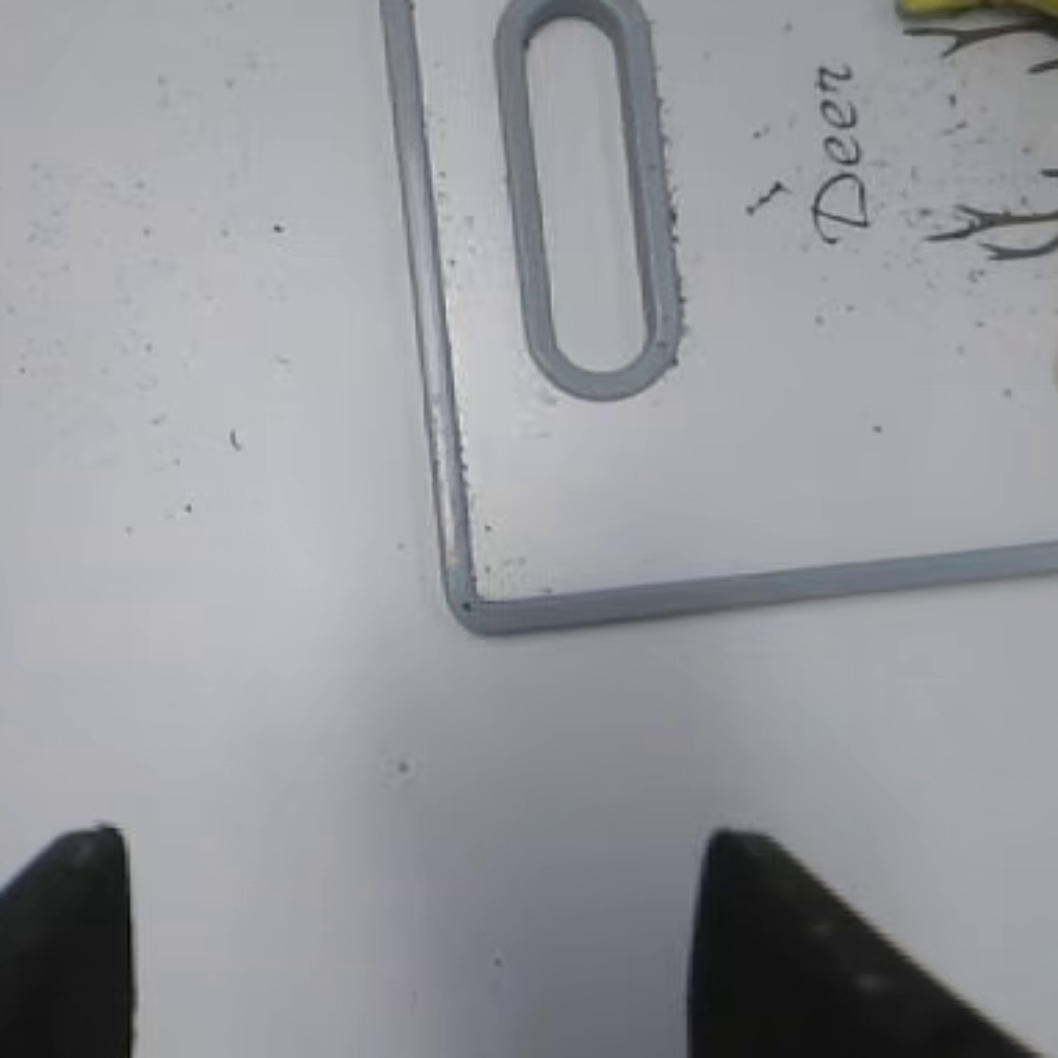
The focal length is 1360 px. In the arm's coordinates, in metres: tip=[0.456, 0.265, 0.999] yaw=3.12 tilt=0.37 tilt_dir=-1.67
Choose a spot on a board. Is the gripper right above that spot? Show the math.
Board: pixel (826, 397)
Spot straight below the gripper: (370, 703)
Error right in the image ≈ 0.115 m
Error up in the image ≈ 0.082 m
Image right, in the arm's axes = (cos(yaw), sin(yaw)) = (cos(3.12), sin(3.12)) = (-1.000, 0.022)
Image up, in the arm's axes = (-sin(yaw), cos(yaw)) = (-0.022, -1.000)
Move = error right * image right + error up * image up = 0.115 * (-1.000, 0.022) + 0.082 * (-0.022, -1.000) = (-0.117, -0.079) m
New position = tip + move = (0.456, 0.265) + (-0.117, -0.079) = (0.339, 0.186) m
Length of the move = sqrt((-0.117)^2 + (-0.079)^2) = 0.141 m
Lined up (within 0.02 m)? 0.141 >= 0.02, so no
